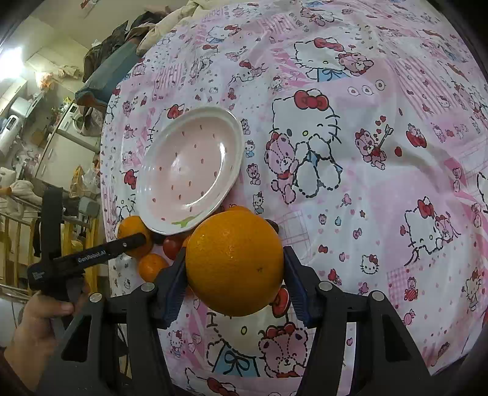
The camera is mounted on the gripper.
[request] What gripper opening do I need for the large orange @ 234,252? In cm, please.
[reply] That'd be about 5 cm.
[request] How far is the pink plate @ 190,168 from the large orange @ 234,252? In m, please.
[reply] My estimate is 0.21 m.
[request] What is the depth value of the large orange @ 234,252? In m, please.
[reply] I'd say 0.09 m.
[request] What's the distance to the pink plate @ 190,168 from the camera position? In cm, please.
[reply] Around 27 cm.
